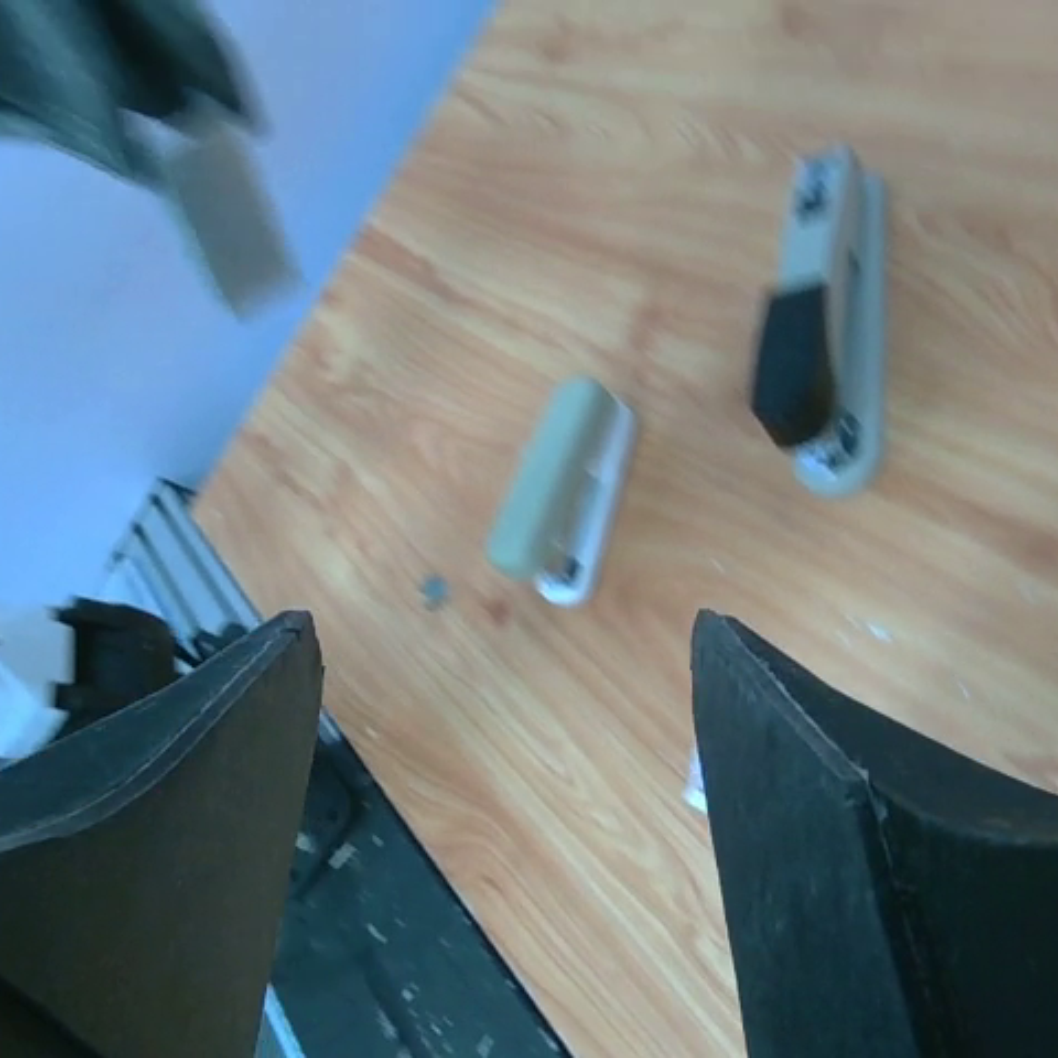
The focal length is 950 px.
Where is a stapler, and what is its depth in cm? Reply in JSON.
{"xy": [821, 329], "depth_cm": 35.9}
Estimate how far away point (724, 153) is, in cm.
50.1
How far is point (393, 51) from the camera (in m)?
0.731
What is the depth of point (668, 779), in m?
0.398
